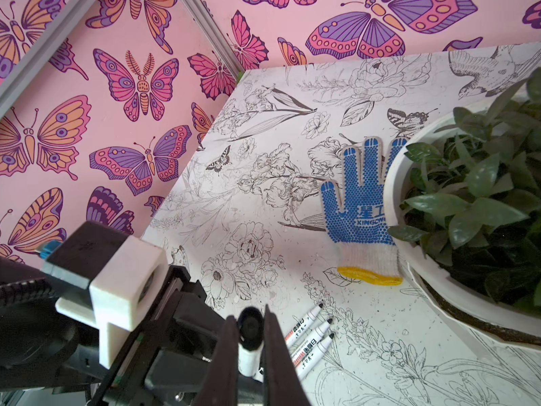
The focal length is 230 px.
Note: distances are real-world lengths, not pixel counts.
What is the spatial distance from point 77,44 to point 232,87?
17.52 inches

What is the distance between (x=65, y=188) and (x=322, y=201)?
0.626 metres

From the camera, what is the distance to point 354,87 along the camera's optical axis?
1.562 feet

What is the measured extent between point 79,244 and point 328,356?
12.28 inches

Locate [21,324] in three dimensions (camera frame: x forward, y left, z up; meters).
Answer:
(0.132, 0.158, -0.073)

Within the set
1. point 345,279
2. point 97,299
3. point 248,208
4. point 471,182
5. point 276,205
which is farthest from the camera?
point 248,208

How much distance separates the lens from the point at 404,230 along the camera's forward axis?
0.182 metres

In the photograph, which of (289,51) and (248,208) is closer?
(248,208)

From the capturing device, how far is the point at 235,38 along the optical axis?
66.7 centimetres

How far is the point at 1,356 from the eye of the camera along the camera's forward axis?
0.126 metres

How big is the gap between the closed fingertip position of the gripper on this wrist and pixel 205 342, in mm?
89

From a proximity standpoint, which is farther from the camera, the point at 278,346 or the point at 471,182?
the point at 471,182

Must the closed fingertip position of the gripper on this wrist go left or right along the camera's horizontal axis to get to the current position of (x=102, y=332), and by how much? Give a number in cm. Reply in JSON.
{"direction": "left", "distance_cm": 7.6}

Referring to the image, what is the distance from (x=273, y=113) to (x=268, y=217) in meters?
0.265

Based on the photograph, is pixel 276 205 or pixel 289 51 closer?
pixel 276 205

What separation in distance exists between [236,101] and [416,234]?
0.628m

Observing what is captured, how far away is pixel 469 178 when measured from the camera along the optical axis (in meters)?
0.142

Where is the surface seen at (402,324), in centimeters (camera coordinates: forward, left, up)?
(28.7, -15.3, -13.3)

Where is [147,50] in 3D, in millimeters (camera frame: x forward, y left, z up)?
(576, 330, 384)

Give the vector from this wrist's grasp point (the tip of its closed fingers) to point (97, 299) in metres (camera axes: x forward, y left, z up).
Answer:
(0.001, 0.067, 0.008)

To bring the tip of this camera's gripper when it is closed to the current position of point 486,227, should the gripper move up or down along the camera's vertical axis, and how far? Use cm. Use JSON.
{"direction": "up", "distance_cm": 3.5}

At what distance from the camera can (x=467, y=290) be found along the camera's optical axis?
0.539ft

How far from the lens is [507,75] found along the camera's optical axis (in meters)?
0.350

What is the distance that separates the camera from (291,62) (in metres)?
0.635

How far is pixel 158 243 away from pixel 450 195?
23.73 inches

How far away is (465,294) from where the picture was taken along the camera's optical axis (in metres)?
0.161

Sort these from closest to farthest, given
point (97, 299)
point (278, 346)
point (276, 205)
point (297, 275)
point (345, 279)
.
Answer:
point (278, 346) < point (97, 299) < point (345, 279) < point (297, 275) < point (276, 205)
